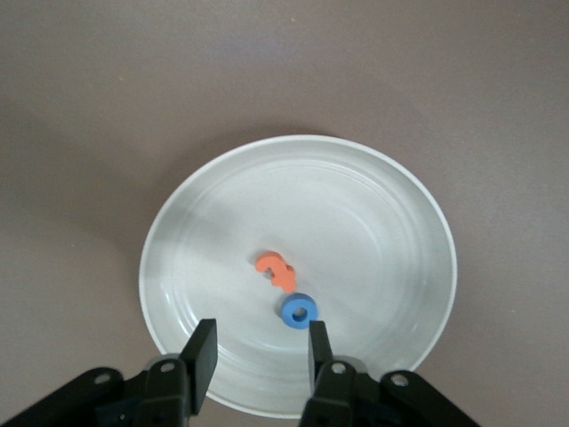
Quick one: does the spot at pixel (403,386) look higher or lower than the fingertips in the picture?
lower
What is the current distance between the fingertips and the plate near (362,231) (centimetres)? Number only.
9.8
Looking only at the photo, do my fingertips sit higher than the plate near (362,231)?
no
